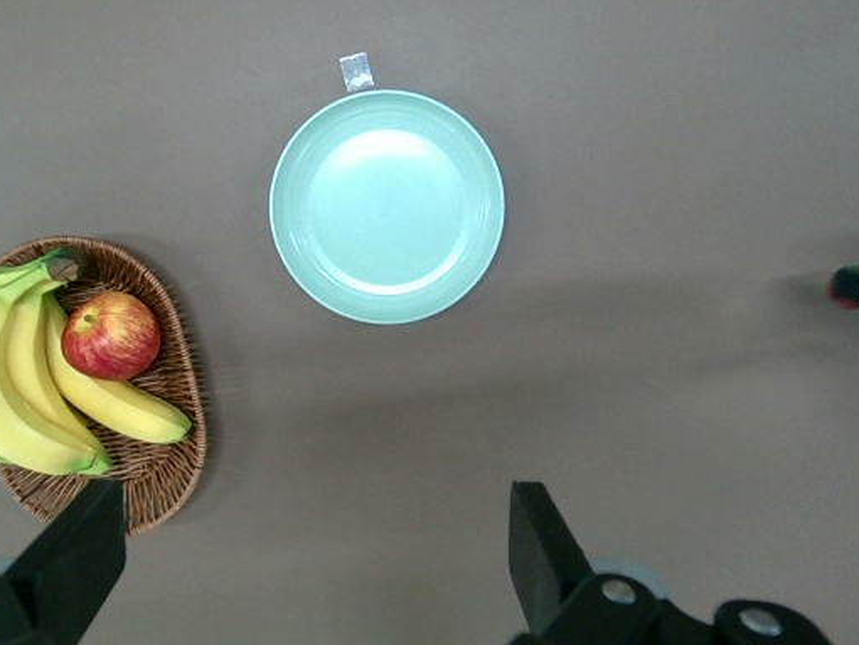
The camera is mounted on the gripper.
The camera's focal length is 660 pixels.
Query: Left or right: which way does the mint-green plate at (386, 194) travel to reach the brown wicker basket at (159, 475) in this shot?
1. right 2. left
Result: 2.
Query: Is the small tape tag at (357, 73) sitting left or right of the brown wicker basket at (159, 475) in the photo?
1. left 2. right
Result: 2.
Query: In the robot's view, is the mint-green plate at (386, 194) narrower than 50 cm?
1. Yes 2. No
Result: 1.
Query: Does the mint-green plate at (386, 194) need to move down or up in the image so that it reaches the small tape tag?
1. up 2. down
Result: 1.
